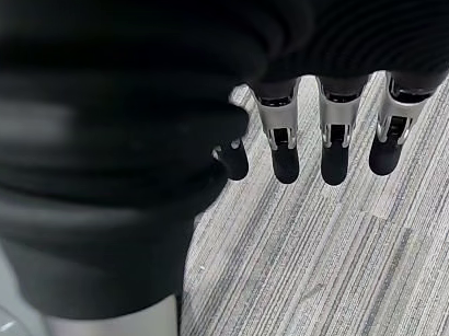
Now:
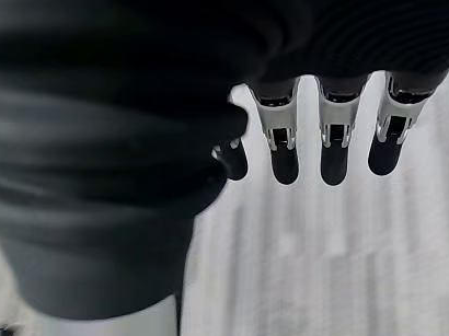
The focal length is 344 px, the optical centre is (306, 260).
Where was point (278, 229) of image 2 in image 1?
hidden
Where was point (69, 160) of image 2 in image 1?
on the gripper
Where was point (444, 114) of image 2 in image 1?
out of view
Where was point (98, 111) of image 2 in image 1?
on the gripper
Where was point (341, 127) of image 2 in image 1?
on the gripper
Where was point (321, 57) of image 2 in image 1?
on the gripper
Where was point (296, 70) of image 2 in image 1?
on the gripper
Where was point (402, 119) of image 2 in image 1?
on the gripper
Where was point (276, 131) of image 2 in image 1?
on the gripper
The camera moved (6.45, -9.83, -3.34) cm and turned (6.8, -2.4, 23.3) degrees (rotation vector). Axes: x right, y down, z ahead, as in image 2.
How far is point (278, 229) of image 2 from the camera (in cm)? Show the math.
In image 1: hidden, so can't triangulate
Depth by eye ~ 72.2 cm
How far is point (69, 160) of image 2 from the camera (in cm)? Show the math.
In image 1: it moves with the camera, so can't triangulate
Depth by eye ~ 4.3 cm
